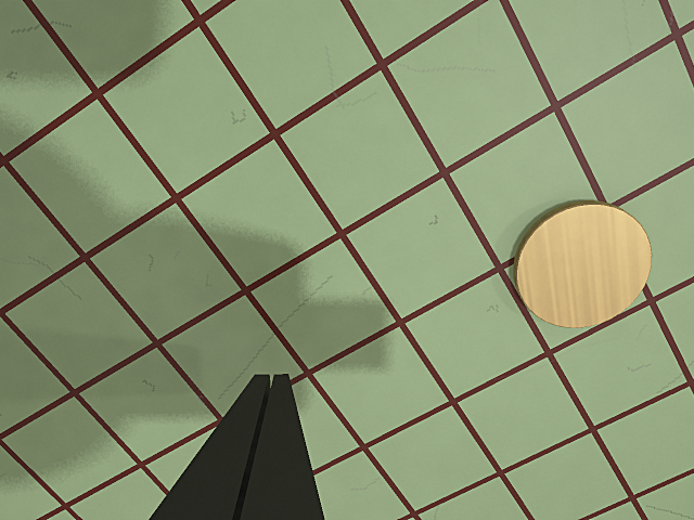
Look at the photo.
viewer distance to pixel x=465, y=65 = 9.1 cm.
camera-to-coin near x=582, y=263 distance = 10.0 cm.
lens-to-pixel x=665, y=115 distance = 9.4 cm.
pixel x=555, y=482 depth estimate = 11.9 cm.
pixel x=392, y=14 depth (from camera) = 8.8 cm.
